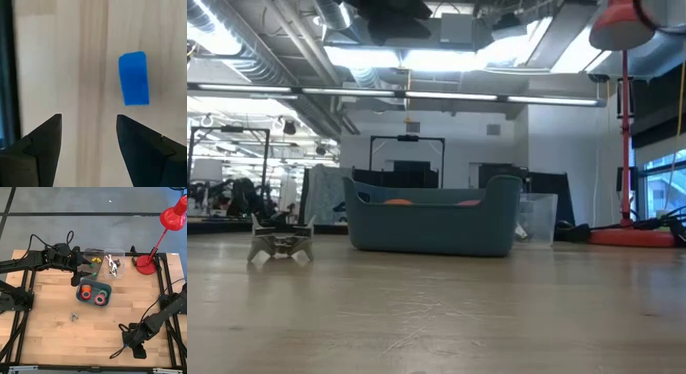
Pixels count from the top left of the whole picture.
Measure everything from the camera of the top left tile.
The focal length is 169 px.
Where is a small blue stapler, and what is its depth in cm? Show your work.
Position in the image: (134, 78)
Edge pixels: (131, 52), (136, 105)
Apparent span = √((136 - 131)² + (105 - 52)²) = 53 px
Physical span ≈ 4.0 cm
Distance from the camera = focal length × physical span / apparent span = 169 × 4.0 / 53 = 12.8 cm
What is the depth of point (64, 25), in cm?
15.1
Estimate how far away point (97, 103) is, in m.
0.15
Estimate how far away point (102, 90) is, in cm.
15.0
